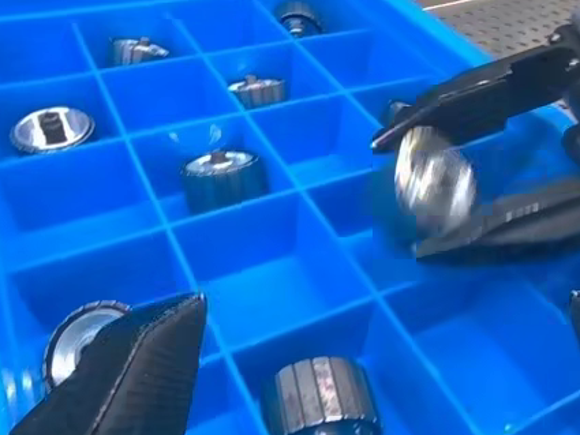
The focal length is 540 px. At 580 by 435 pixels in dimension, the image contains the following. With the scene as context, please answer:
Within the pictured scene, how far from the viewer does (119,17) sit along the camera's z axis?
302mm

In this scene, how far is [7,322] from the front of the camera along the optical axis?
151 mm

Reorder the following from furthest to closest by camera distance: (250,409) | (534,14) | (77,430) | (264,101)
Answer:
1. (534,14)
2. (264,101)
3. (250,409)
4. (77,430)

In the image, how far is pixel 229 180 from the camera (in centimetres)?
23.6

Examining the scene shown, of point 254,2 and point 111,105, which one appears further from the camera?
point 254,2

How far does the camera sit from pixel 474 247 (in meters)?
0.166

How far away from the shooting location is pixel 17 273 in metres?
0.178

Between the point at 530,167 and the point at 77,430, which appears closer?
the point at 77,430

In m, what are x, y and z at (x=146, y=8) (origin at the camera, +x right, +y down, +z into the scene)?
(-0.078, -0.114, 0.306)

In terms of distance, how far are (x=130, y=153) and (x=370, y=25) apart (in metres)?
0.168

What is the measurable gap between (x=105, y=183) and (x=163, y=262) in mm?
54

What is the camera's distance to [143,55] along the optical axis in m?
0.301

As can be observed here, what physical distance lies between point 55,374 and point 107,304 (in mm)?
25

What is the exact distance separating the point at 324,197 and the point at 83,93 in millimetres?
131

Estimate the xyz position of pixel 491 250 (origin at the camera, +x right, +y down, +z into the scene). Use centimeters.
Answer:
(6.5, 1.1, 16.7)

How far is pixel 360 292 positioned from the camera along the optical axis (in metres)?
0.188

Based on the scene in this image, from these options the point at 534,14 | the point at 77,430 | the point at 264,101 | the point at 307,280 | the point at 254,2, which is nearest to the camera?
the point at 77,430

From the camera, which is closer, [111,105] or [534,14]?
[111,105]

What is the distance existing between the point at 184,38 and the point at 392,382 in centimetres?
21.8

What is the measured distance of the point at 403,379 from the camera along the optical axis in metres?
0.175

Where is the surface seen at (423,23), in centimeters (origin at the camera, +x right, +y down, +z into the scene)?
(7.1, -10.3, 28.7)

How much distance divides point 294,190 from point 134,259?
6.6 cm

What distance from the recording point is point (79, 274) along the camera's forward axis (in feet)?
0.621
